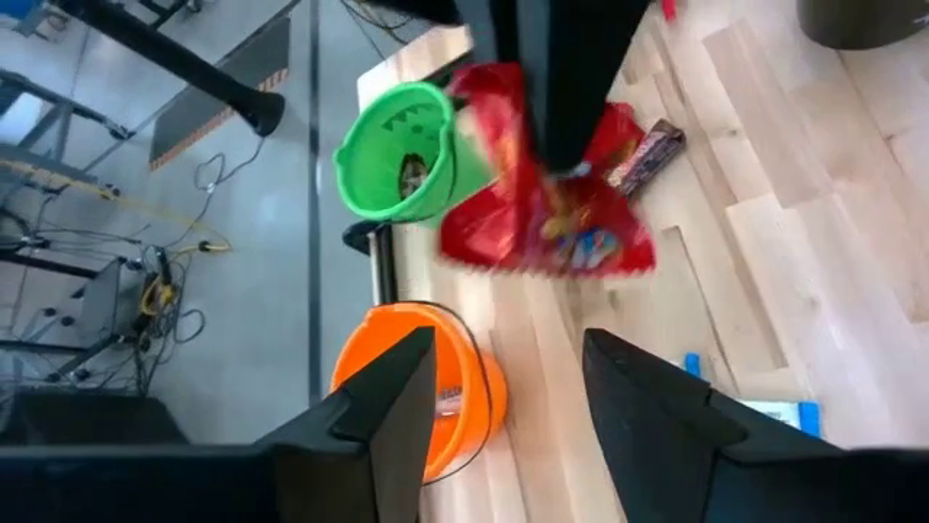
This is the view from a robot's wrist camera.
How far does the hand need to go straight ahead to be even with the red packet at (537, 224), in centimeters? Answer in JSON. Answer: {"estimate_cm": 2.3}
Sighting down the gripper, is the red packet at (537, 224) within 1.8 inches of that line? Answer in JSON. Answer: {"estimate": true}
